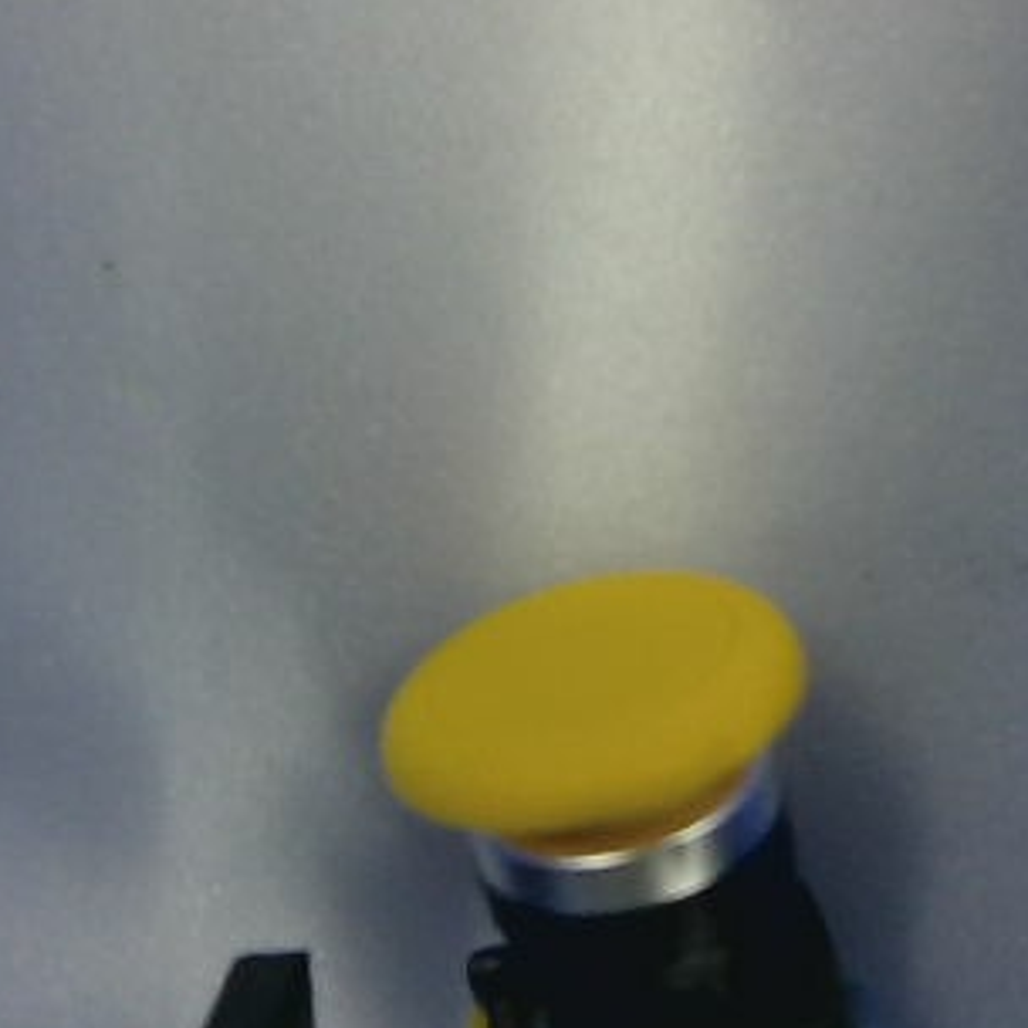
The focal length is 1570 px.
The yellow button has a depth from the camera of 0.144 m.
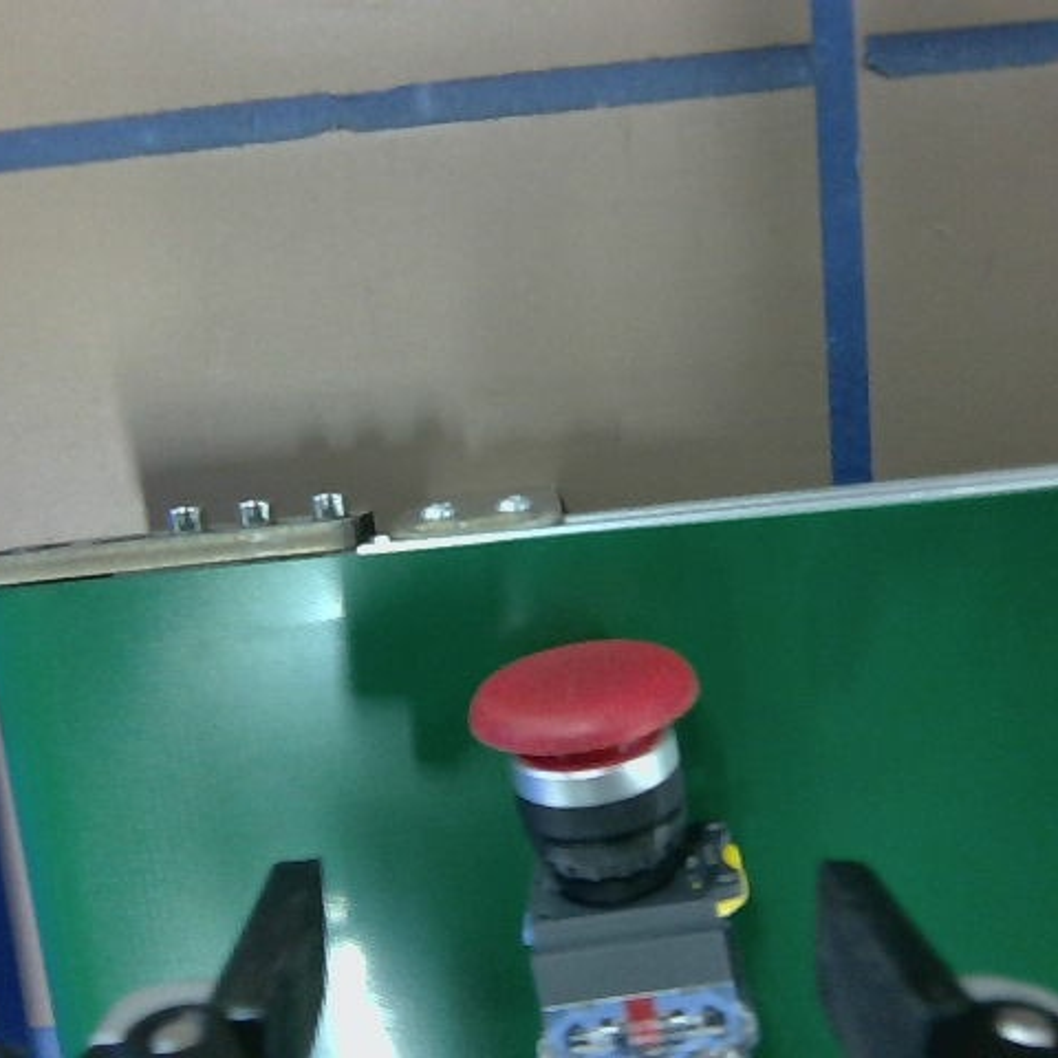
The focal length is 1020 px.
The red button located at [594, 704] has a depth from the camera of 0.175 m.
